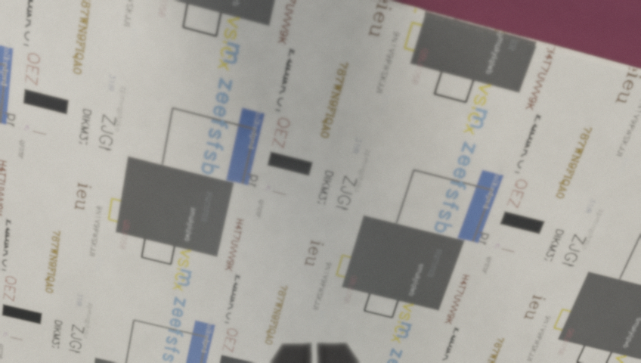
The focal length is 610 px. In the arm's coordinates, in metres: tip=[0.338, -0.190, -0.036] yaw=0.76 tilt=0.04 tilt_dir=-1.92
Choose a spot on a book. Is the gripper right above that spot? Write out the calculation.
Book: at (311, 186)
Spot straight below the gripper: (321, 225)
Gap right in the image ≈ -0.003 m
Gap up in the image ≈ 0.011 m
Image right, in the arm's axes = (cos(yaw), sin(yaw)) = (cos(0.76), sin(0.76)) = (0.725, 0.689)
Image up, in the arm's axes = (-sin(yaw), cos(yaw)) = (-0.689, 0.725)
Move = gap right * image right + gap up * image up = -0.003 * (0.725, 0.689) + 0.011 * (-0.689, 0.725) = (-0.010, 0.006) m
Goal = tip + move = (0.338, -0.190) + (-0.010, 0.006) = (0.328, -0.184) m
Distance to move = sqrt((-0.010)^2 + 0.006^2) = 0.012 m
Lined up (within 0.02 m)? 0.012 < 0.02, so yes
